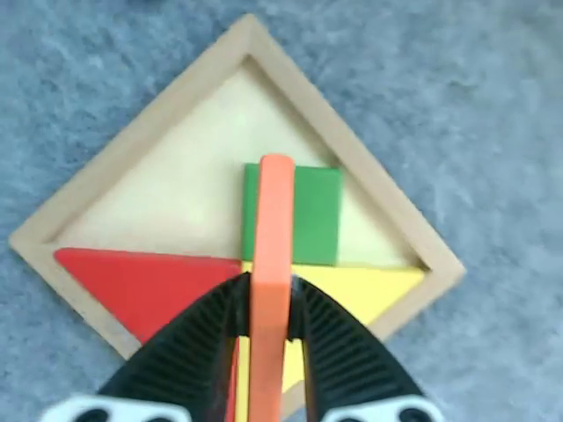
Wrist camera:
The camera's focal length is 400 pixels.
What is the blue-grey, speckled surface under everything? A carpet
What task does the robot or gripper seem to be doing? It seems to be placing coloured pieces into a wooden frame to complete a shape puzzle.
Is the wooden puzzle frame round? No, the wooden frame has straight sides and corners, like a square turned on its point.
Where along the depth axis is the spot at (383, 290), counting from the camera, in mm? The spot at (383, 290) sits about 149 millimeters away.
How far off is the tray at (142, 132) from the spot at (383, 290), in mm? Somewhere around 104 millimeters.
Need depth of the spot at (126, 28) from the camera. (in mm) Maybe 143 millimeters.
